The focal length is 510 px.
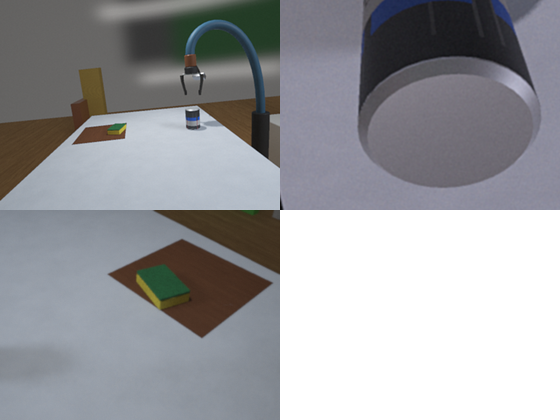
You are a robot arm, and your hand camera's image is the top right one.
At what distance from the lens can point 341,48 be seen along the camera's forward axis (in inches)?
12.20

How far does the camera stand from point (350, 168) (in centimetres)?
38.9

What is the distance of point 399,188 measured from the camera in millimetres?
409

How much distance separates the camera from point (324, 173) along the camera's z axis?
0.391m

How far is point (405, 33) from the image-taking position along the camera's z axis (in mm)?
201

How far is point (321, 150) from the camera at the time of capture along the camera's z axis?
37.3 cm

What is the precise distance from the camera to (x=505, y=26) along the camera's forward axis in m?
0.216
